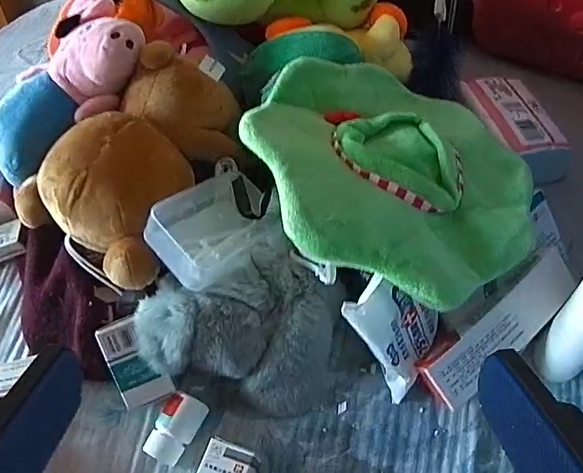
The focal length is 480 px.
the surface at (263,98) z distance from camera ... 0.363 meters
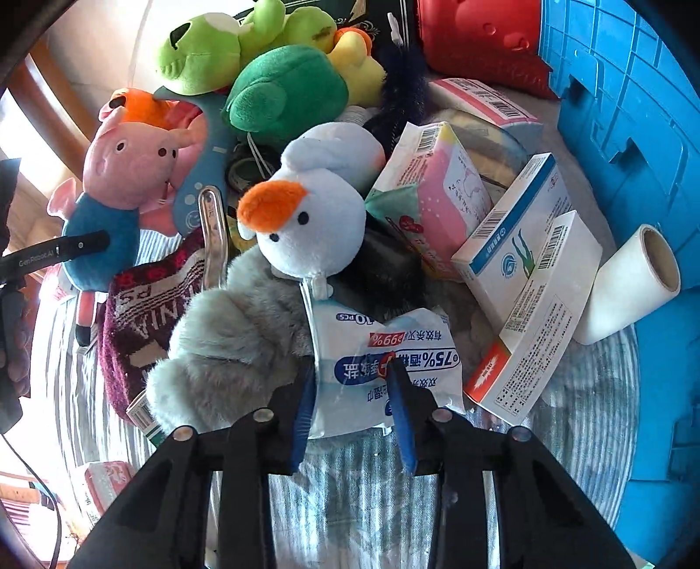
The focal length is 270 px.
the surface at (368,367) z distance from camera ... 0.117 meters
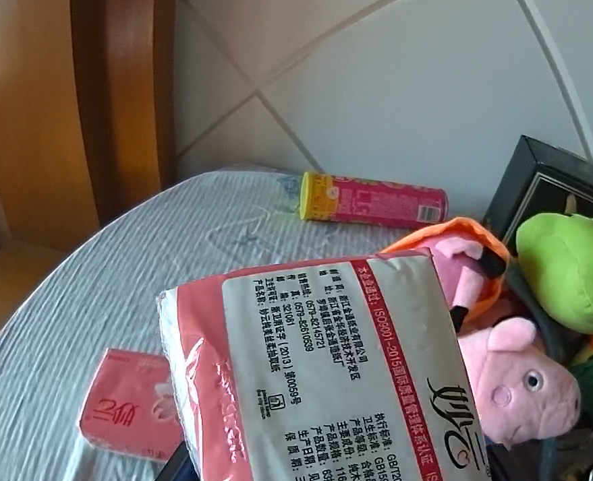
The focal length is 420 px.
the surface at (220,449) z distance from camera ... 0.082 meters
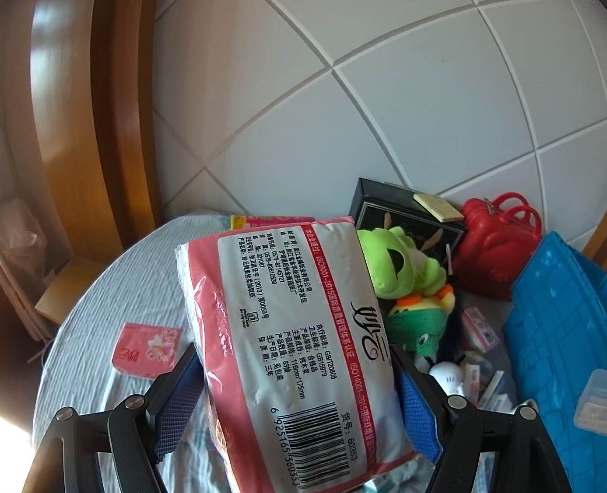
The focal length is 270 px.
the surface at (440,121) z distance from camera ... 0.558 meters
